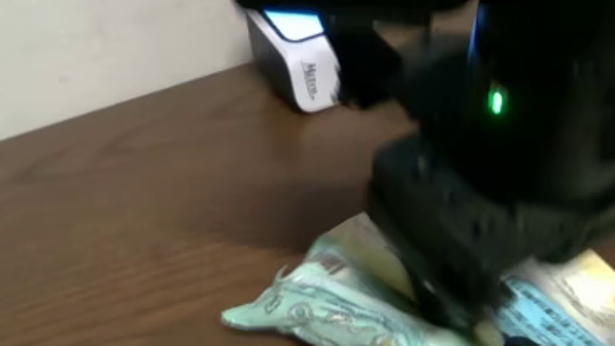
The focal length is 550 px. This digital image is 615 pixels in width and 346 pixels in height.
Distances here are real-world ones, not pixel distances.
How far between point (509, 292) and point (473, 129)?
0.257ft

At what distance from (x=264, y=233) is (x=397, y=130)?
0.158 m

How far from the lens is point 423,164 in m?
0.212

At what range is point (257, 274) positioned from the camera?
342mm

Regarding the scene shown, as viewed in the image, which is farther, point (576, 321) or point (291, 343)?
point (291, 343)

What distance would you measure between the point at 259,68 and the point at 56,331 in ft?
1.240

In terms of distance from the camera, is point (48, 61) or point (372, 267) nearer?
point (372, 267)

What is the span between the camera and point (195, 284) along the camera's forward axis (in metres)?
0.338

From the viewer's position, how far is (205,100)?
55.5 centimetres

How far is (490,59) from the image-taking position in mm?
171

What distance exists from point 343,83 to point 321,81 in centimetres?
23.7

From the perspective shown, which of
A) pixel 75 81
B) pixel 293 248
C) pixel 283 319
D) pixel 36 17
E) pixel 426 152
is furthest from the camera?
pixel 75 81

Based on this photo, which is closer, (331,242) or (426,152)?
(426,152)

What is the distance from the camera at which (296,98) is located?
495 mm

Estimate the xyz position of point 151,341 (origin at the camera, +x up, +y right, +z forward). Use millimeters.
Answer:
(-96, -89, 301)

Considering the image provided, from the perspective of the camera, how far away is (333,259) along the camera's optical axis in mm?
306

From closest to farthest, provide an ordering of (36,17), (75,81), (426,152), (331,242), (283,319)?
(426,152), (283,319), (331,242), (36,17), (75,81)

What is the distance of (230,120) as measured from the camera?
0.511 m

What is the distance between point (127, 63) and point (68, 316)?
0.317 metres

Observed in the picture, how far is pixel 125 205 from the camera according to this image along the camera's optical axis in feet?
1.355

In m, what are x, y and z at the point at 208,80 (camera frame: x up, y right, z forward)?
(0.102, -0.109, 0.595)

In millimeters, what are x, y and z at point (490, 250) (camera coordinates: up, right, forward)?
(-26, 59, 191)

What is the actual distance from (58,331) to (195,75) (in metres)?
0.354
